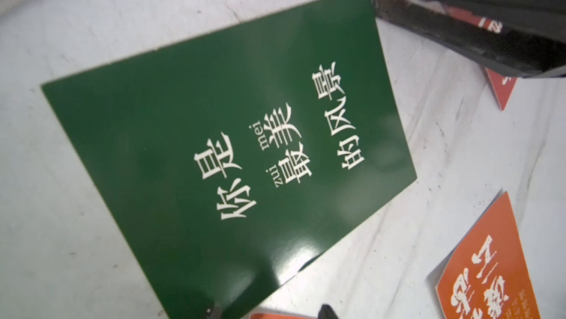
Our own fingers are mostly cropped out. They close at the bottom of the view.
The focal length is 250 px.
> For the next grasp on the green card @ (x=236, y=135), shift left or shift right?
left
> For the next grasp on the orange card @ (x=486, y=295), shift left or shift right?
right
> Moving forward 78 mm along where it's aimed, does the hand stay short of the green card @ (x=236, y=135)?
no
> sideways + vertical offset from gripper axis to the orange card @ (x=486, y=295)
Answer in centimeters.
right: 16.3 cm / down: 6.9 cm
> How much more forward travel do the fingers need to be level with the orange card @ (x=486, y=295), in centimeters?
6.4 cm
